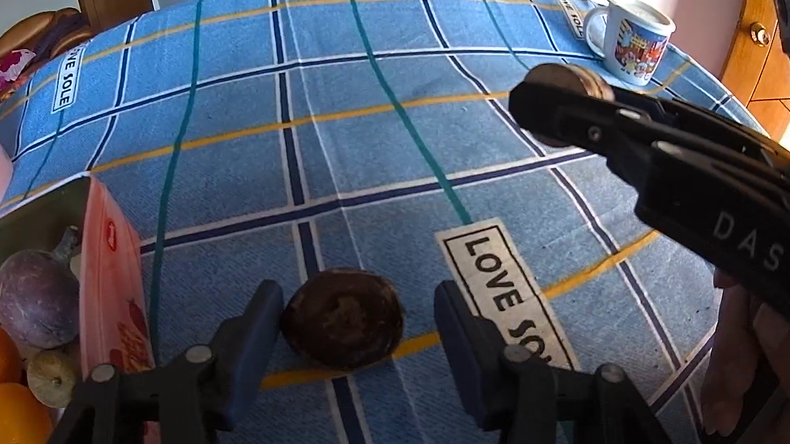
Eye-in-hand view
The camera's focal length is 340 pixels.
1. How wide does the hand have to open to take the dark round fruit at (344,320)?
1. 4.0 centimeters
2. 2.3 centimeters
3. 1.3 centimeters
1.
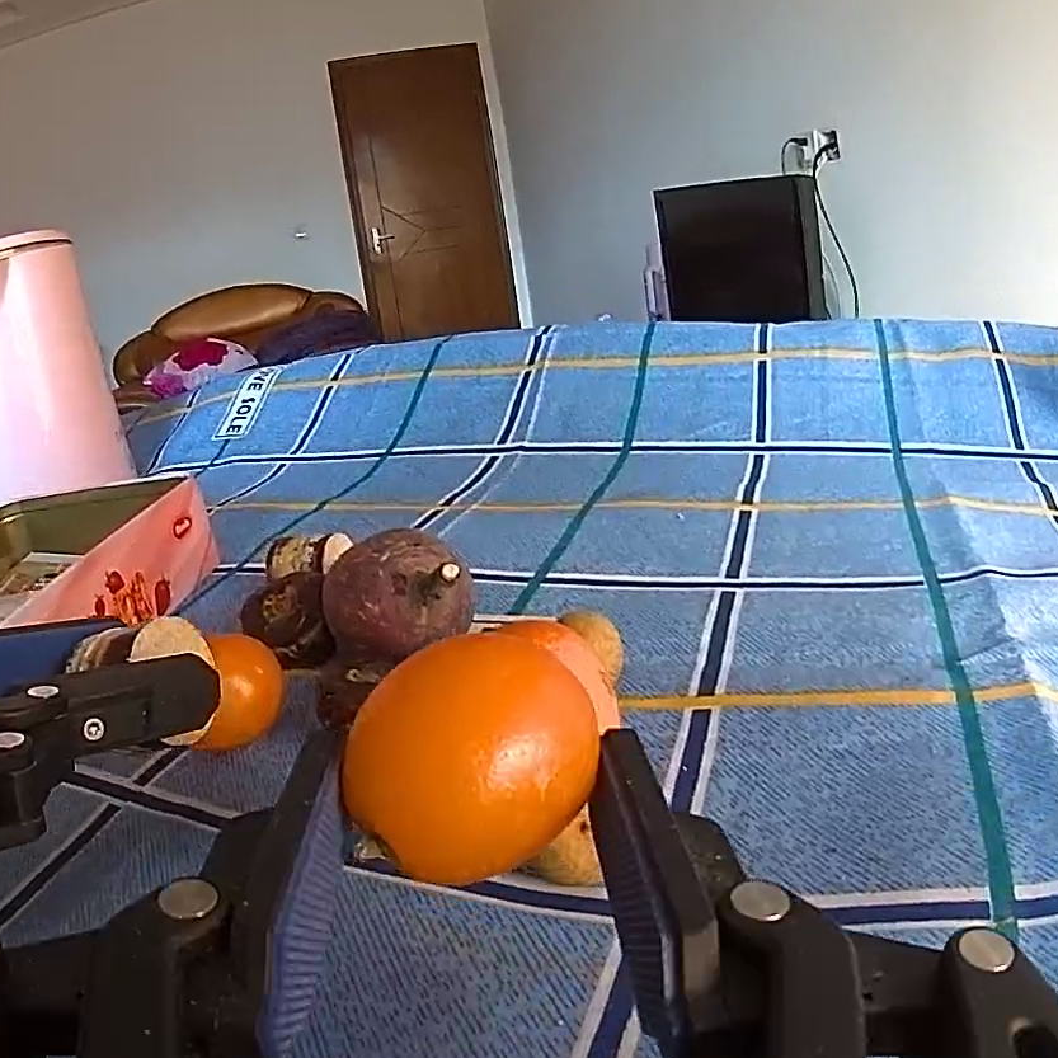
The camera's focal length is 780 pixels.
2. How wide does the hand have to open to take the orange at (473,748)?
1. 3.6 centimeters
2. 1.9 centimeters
1.
